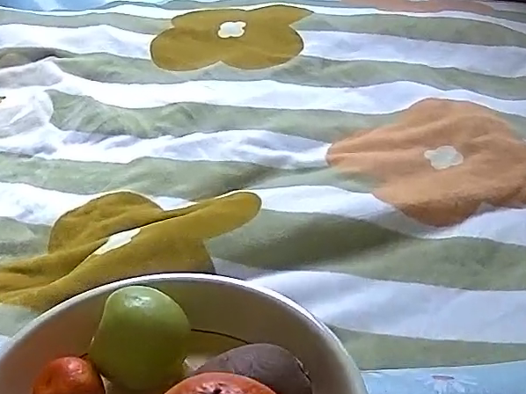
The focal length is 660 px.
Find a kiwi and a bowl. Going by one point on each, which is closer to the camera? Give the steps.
Kiwi: at (290, 374), depth ~ 30.3 cm
Bowl: at (227, 310), depth ~ 35.6 cm
Comparison: 30.3 < 35.6
Closer: kiwi
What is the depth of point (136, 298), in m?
0.327
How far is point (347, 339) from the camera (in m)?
0.590
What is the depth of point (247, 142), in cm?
84.8
